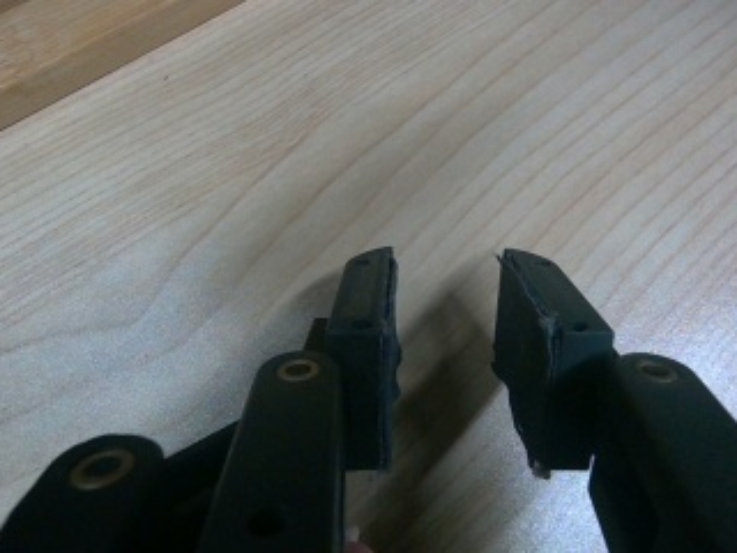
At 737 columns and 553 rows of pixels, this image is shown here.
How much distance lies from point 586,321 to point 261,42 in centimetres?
11.3

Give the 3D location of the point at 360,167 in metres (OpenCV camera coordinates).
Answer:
(-0.002, -0.027, 0.124)

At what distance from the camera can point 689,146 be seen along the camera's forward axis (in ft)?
0.414

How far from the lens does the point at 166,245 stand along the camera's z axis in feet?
0.385

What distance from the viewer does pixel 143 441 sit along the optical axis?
0.210 feet

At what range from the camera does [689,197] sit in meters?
0.121

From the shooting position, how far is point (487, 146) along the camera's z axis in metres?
0.126

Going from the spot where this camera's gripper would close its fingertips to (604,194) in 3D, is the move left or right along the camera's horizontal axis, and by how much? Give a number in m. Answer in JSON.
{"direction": "right", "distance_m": 0.042}

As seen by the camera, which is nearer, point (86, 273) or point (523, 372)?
point (523, 372)

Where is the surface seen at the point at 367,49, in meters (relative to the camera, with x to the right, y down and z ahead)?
(0.000, -0.062, 0.136)

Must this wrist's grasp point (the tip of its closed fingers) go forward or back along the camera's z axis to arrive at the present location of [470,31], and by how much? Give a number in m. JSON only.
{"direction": "forward", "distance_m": 0.026}

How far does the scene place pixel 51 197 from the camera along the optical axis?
0.121 metres

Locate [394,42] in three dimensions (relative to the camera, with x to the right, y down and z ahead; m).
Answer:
(0.007, -0.064, 0.137)

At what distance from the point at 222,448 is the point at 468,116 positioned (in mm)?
100

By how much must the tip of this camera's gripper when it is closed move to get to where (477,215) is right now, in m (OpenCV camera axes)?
(0.009, -0.021, 0.008)

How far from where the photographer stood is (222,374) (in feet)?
0.353

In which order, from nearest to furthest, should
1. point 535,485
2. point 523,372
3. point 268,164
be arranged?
point 523,372, point 535,485, point 268,164

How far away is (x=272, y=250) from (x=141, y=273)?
30 mm

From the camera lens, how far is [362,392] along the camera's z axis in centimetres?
7.4

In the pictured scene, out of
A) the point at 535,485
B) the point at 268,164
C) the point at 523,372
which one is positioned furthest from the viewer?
the point at 268,164

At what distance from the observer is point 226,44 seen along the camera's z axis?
136mm

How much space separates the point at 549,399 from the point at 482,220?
2.26 inches

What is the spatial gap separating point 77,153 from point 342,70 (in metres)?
0.069

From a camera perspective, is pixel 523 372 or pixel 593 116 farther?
pixel 593 116

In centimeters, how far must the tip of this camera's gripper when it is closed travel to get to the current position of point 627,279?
4.4

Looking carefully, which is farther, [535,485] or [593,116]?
[593,116]

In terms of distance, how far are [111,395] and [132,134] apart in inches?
2.49
